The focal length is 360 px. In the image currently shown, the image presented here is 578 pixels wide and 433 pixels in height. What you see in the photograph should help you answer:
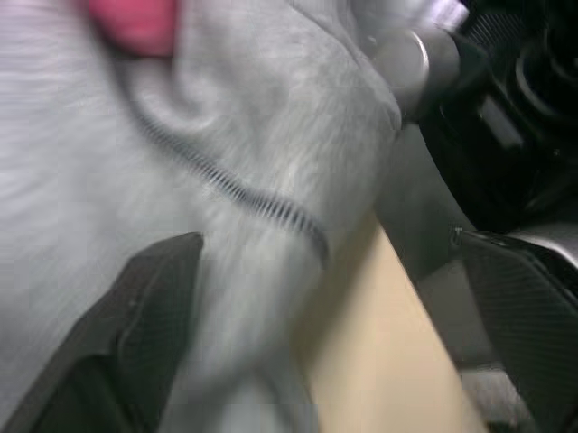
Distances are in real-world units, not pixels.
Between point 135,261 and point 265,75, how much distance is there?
0.076m

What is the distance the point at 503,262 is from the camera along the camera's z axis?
80 millimetres

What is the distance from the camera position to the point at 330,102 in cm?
12.4

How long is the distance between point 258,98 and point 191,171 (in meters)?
0.033

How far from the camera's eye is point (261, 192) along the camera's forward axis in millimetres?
114

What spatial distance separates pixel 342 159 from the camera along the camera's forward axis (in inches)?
4.88

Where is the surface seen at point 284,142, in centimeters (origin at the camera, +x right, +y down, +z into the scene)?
(-0.2, -2.5, 11.6)

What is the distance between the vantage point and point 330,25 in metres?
0.135

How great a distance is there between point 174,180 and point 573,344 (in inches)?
4.06

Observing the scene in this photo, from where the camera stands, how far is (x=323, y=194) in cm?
11.7

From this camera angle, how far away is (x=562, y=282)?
6.6 centimetres

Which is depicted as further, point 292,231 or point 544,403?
point 292,231

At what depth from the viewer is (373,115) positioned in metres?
0.139

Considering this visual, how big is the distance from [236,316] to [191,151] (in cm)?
5.3

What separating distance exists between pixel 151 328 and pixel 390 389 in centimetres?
12.8

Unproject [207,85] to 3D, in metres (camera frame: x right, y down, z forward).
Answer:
(-0.027, -0.044, 0.118)

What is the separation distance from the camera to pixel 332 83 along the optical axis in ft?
0.414

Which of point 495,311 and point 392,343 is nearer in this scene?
point 495,311

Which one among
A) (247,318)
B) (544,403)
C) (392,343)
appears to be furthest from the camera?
(392,343)

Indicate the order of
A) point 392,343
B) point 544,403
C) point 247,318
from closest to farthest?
point 544,403
point 247,318
point 392,343

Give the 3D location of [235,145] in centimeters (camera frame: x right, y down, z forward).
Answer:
(-1.7, -2.4, 11.6)

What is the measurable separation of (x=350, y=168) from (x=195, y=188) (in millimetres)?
55

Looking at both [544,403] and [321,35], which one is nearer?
[544,403]
